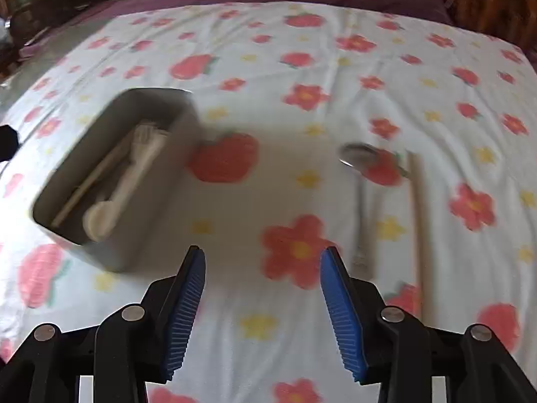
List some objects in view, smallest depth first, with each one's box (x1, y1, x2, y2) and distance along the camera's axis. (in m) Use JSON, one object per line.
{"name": "wooden chopstick", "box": [407, 152, 426, 321], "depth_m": 0.295}
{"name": "metal spoon", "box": [339, 143, 379, 280], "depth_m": 0.312}
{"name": "wooden chopstick", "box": [51, 126, 136, 229], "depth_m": 0.344}
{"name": "gray plastic box", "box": [32, 88, 201, 272], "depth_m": 0.369}

